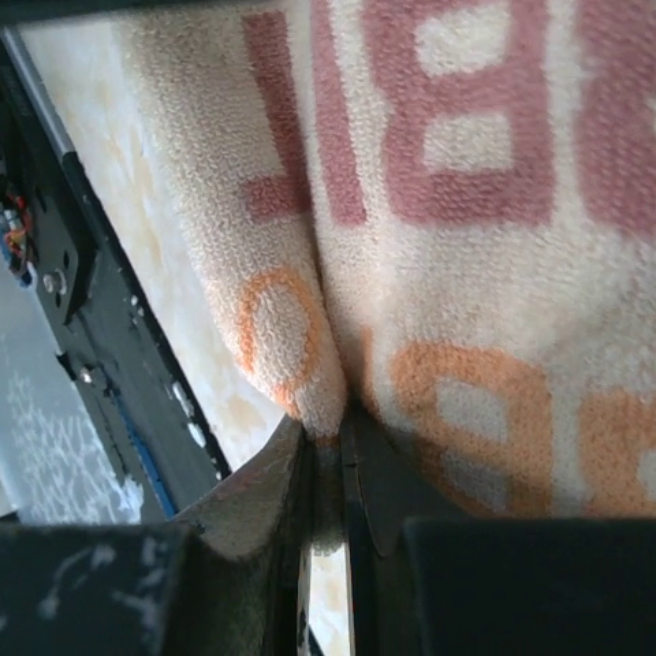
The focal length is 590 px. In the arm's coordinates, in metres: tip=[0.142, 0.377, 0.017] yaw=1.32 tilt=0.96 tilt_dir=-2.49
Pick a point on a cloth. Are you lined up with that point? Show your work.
Cloth: at (552, 212)
Going straight down, the gripper lands at: (334, 413)
Error right in the image: about 0.057 m
Error up in the image: about 0.056 m
Image right, in the arm's axes = (cos(yaw), sin(yaw)) = (cos(1.32), sin(1.32)) = (0.248, 0.969)
Image up, in the arm's axes = (-sin(yaw), cos(yaw)) = (-0.969, 0.248)
Move = error right * image right + error up * image up = 0.057 * (0.248, 0.969) + 0.056 * (-0.969, 0.248) = (-0.040, 0.069) m
Target = tip + move = (0.142, 0.377) + (-0.040, 0.069) = (0.102, 0.446) m
Distance to move = sqrt((-0.040)^2 + 0.069^2) = 0.080 m
Lined up (within 0.02 m)? 0.080 >= 0.02, so no
